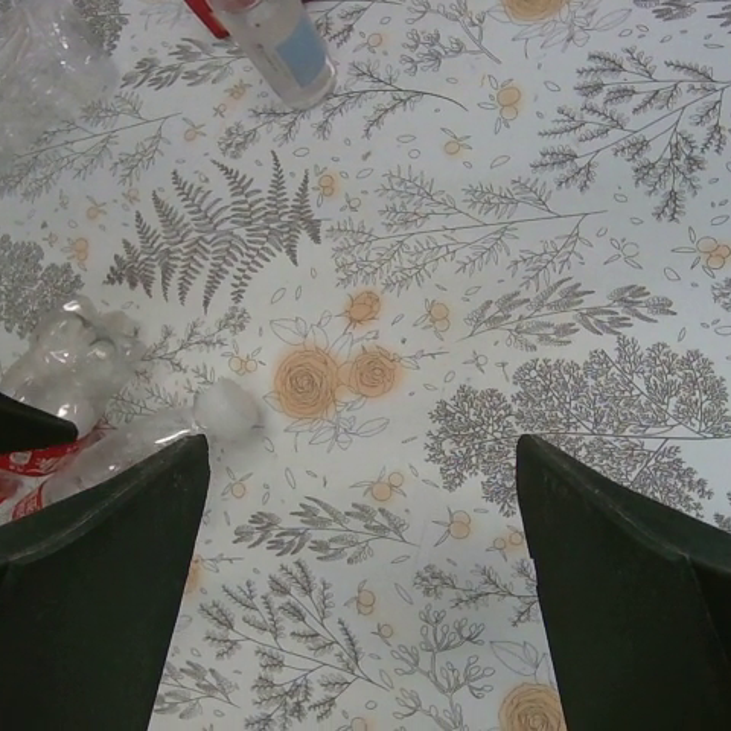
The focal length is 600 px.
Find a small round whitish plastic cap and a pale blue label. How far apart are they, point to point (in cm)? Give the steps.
Small round whitish plastic cap: at (229, 411), depth ~ 35.9 cm
Pale blue label: at (302, 49), depth ~ 32.6 cm
Offset across the image ~ 20.6 cm
Depth offset = 35.9 - 32.6 = 3.3 cm
Total distance = sqrt(offset across the image**2 + depth offset**2) = sqrt(20.6**2 + 3.3**2) = 20.9 cm
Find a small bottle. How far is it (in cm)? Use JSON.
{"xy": [276, 31], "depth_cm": 30.6}
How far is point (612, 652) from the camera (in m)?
0.09
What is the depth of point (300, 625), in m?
0.34
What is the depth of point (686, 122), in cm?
31.4
